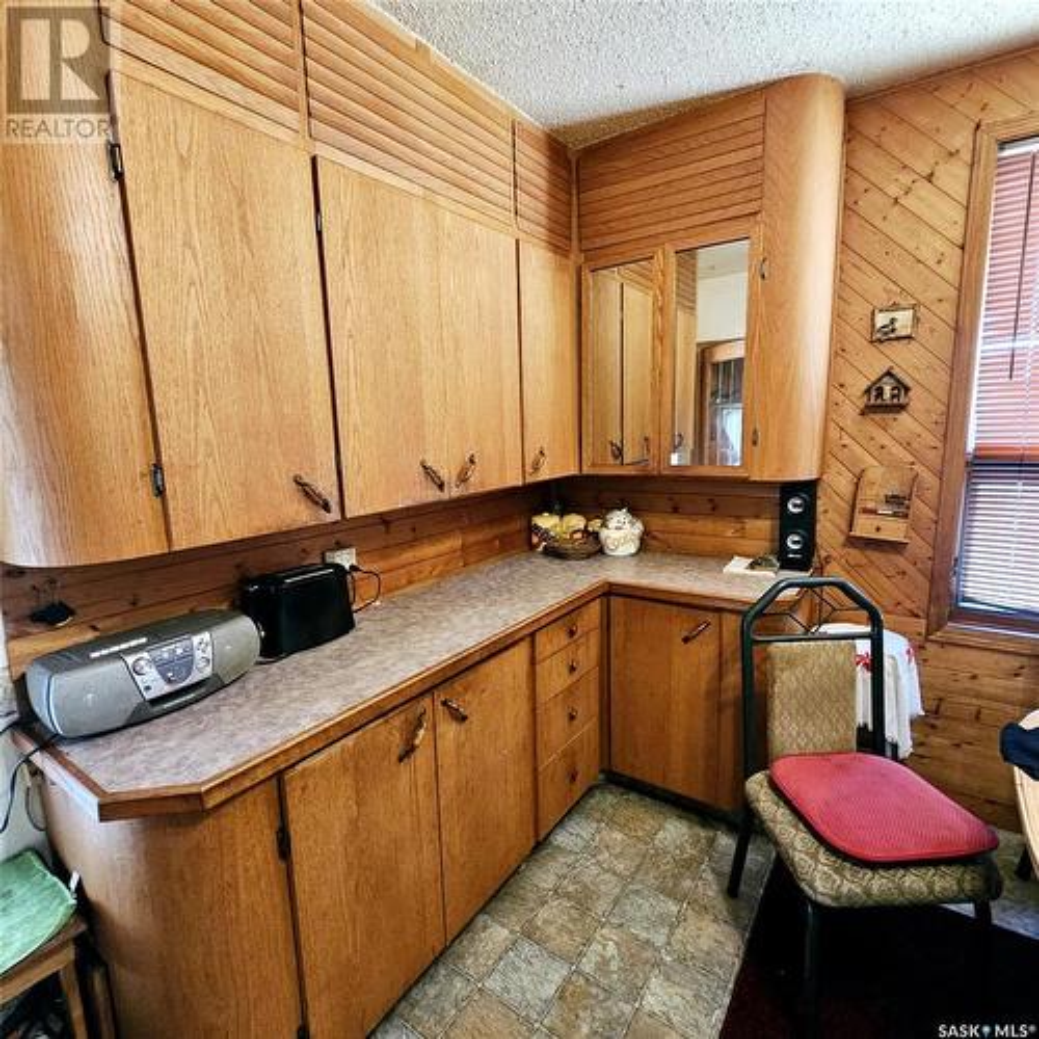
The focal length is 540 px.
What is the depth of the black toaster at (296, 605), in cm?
146.0
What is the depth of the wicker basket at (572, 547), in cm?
242.6
